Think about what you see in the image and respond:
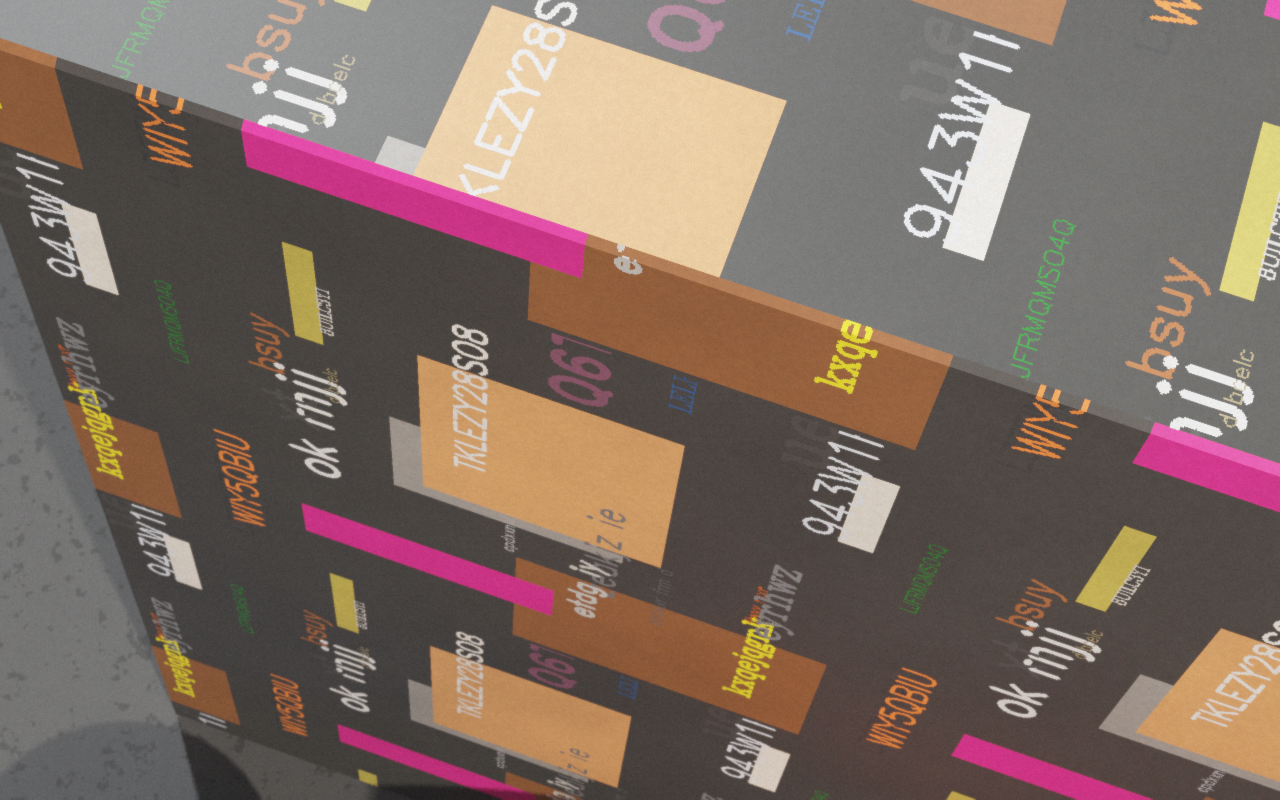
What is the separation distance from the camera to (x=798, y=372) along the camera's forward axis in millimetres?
216

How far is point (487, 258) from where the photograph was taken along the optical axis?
0.713ft

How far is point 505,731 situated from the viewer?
0.34m

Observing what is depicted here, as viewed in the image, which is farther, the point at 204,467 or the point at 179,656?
the point at 179,656

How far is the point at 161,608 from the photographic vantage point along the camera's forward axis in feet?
1.14

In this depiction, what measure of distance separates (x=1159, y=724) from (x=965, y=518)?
4.6 cm

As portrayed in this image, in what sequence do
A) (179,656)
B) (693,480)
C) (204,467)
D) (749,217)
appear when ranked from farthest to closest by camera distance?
(179,656) → (204,467) → (693,480) → (749,217)

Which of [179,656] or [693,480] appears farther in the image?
[179,656]

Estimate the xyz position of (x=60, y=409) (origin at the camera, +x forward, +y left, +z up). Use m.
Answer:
(0.420, 0.107, -0.002)

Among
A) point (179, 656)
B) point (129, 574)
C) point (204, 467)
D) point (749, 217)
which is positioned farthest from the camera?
point (179, 656)

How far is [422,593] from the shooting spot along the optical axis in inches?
11.90

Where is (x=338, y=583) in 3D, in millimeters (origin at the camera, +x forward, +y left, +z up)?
(310, 41, -25)

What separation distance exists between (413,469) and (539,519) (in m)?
0.02

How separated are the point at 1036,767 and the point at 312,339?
106mm

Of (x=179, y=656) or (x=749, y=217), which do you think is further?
(x=179, y=656)

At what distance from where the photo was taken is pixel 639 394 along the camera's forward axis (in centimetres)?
23.1

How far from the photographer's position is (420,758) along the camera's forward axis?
36.8cm

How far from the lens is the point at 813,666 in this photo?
0.28 metres

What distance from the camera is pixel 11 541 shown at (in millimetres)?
408

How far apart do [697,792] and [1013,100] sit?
0.487 feet

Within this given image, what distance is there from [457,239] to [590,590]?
0.252ft

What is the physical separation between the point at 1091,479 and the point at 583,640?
99 millimetres

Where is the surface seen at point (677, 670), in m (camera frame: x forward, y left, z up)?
(0.295, -0.005, -0.035)
